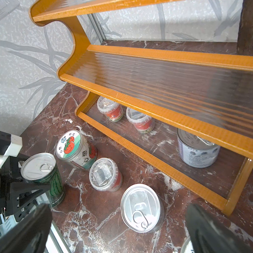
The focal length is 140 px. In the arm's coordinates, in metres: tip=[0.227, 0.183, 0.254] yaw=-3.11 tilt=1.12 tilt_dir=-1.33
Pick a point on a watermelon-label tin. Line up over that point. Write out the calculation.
Watermelon-label tin: pixel (42, 173)
Going straight down, the gripper lands at: (167, 227)
Error right in the picture ≈ -0.241 m
Error up in the picture ≈ 0.093 m
Picture right, in the arm's axes = (cos(yaw), sin(yaw)) = (cos(-3.11), sin(-3.11)) = (-1.000, -0.032)
Picture up, in the arm's axes = (-sin(yaw), cos(yaw)) = (0.032, -1.000)
Move = error right * picture right + error up * picture up = -0.241 * (-1.000, -0.032) + 0.093 * (0.032, -1.000) = (0.244, -0.085) m
New position = tip + move = (0.227, 0.183) + (0.244, -0.085) = (0.471, 0.098) m
Length of the move = sqrt(0.244^2 + (-0.085)^2) = 0.258 m
Lined up before the move (within 0.02 m)? 0.258 >= 0.02, so no
